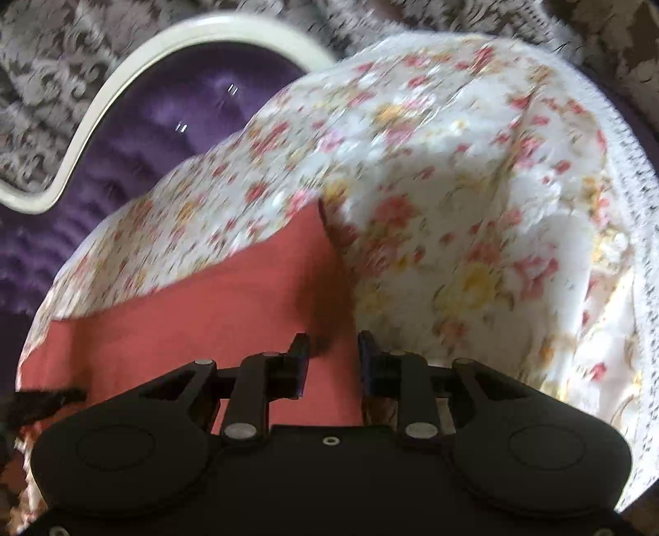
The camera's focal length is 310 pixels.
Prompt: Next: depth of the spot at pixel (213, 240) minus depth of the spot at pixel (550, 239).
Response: 15.9 cm

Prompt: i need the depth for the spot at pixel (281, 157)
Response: 29.1 cm

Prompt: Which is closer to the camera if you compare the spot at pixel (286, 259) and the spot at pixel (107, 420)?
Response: The spot at pixel (107, 420)

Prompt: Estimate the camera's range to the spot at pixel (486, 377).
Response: 7.7 cm

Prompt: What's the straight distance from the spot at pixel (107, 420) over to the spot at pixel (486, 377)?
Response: 9.9 cm

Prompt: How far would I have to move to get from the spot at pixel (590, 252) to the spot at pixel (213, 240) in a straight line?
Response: 28.7 cm

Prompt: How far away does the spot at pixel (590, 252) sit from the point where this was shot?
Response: 10.1 cm

